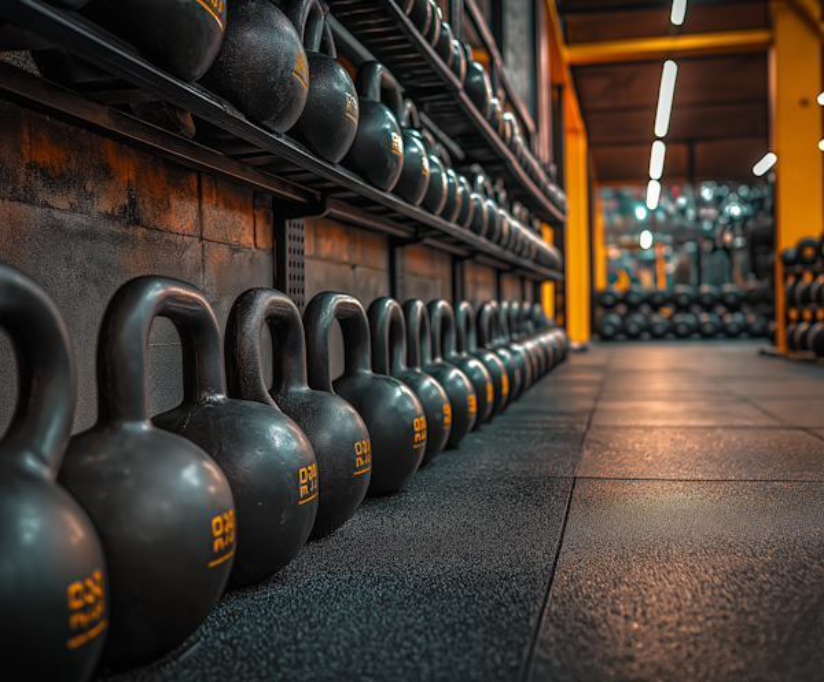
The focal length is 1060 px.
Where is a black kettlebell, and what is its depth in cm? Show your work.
Location: (151, 490)
Opposite edges: (132, 281), (162, 655)
Size in the image = √((162 - 132)² + (655 - 281)²) = 375 px
Real size ≈ 27.3 cm
Distance = focal length × real size / size in the image = 1060 × 27.3 / 375 = 77.2 cm
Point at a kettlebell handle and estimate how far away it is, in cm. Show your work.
Location: (135, 345)
Opposite edges: (99, 420), (198, 290)
Size in the image = √((198 - 99)² + (420 - 290)²) = 163 px
Real size ≈ 12.1 cm
Distance = focal length × real size / size in the image = 1060 × 12.1 / 163 = 78.7 cm
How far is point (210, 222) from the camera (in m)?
0.98
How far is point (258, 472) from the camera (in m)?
0.82
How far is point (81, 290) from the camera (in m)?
0.89
